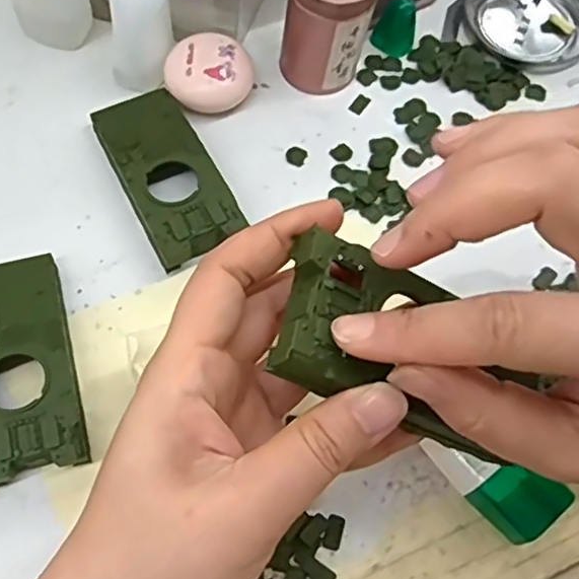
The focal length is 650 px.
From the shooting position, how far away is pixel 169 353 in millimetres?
186

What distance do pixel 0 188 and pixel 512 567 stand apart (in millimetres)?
305

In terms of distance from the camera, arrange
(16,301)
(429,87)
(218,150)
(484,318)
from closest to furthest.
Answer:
(484,318)
(16,301)
(218,150)
(429,87)

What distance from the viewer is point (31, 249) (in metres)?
0.316

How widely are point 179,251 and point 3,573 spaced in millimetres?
162

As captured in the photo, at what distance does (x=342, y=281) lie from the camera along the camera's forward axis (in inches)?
7.82

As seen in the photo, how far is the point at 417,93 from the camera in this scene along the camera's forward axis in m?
0.388

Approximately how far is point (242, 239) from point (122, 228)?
0.142m

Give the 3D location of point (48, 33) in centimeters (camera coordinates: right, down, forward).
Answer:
(-14.3, -15.0, 37.3)

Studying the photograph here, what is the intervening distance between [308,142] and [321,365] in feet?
0.680

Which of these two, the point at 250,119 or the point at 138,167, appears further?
the point at 250,119

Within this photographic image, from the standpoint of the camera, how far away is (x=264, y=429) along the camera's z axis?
0.708ft

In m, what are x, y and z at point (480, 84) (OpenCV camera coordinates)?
(0.107, -0.117, 0.392)

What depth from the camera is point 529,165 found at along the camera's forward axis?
161 millimetres

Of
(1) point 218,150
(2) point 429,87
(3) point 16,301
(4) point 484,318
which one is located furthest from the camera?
(2) point 429,87

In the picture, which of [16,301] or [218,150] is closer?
[16,301]

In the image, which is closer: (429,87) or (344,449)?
(344,449)

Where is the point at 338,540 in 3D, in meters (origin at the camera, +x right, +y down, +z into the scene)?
(0.020, 0.107, 0.276)

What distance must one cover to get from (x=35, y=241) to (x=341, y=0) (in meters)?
0.193

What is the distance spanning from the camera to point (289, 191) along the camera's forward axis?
35.2 cm

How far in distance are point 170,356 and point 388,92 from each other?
0.257m

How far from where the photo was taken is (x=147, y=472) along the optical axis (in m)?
0.172

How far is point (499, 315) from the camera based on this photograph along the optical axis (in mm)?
166
